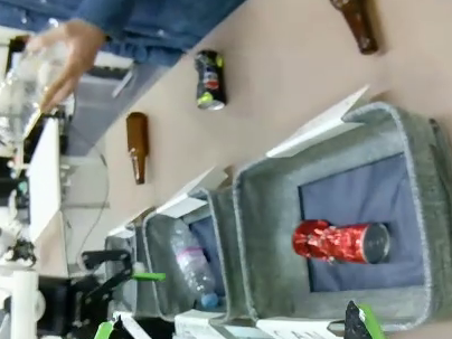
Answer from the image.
Suppose the basket seen at (449, 220) gets nudged to the right in the picture; would it end up more centred? Answer in JSON. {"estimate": "no"}
When the black can seen at (210, 76) is spotted before the red can seen at (341, 239) during a straight side-to-side glance across the photo, toward which side, left or right, is the glance moving? Answer in JSON. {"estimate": "right"}
If the black can seen at (210, 76) were shoved sideways into the red can seen at (341, 239), which side of the black can seen at (210, 76) would take the hit, left or right, as the camera sees it? Answer in JSON. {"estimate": "right"}
